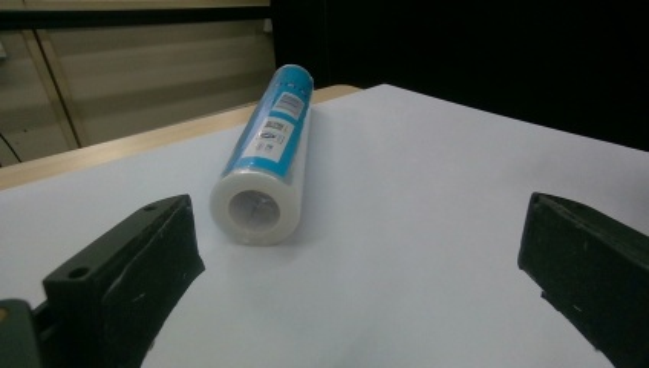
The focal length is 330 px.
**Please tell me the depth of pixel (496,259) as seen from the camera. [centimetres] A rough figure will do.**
The depth is 22 cm.

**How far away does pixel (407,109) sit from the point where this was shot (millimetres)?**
Somewhere near 486 mm.

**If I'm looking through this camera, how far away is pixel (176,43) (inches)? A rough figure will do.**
55 in.

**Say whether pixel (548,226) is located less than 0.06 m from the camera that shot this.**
No

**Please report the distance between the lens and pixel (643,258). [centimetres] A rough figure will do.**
The camera is 6 cm from pixel (643,258).

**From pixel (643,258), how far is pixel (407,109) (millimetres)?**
It comes to 448 mm.

